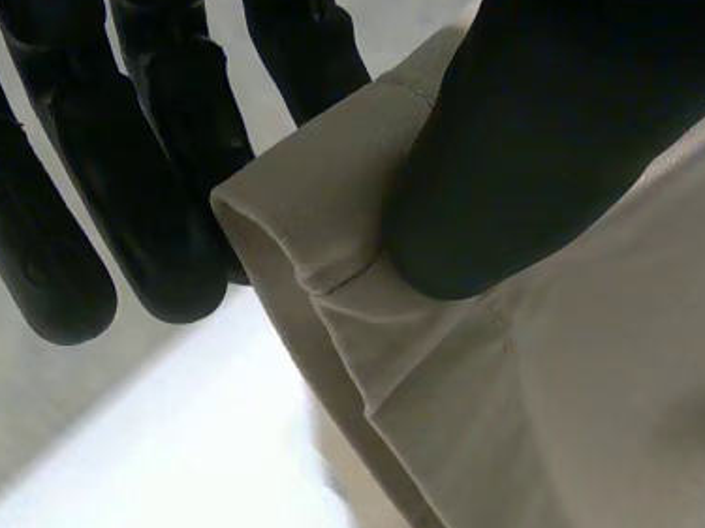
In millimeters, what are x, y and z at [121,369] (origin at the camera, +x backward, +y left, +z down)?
(-783, 254, 115)

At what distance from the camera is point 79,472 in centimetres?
69.0

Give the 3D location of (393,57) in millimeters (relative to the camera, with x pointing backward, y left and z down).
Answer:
(-934, -47, -250)

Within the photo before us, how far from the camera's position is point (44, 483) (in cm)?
70.0

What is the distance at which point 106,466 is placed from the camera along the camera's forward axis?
2.224 ft

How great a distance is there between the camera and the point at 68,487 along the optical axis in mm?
678

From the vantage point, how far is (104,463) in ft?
2.249

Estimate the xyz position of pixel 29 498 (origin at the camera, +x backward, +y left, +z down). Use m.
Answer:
(-0.690, 0.324, 0.235)

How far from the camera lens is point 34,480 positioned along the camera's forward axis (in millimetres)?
716

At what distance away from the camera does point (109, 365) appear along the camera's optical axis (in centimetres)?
77.6

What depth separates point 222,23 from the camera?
814mm

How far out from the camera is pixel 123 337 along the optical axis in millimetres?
781
